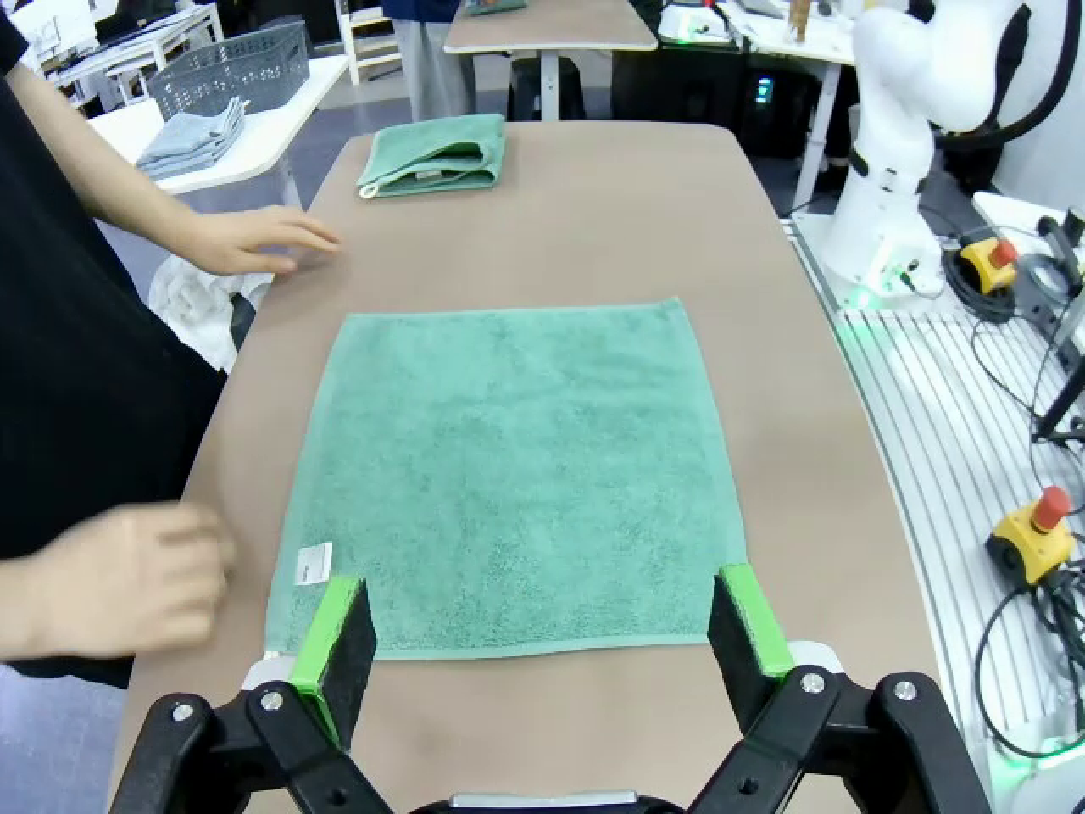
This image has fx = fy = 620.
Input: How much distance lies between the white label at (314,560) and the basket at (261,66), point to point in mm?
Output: Approximately 986 millimetres.
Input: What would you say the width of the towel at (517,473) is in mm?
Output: Approximately 350 millimetres.
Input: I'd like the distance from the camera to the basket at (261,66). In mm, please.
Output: Approximately 942 millimetres.
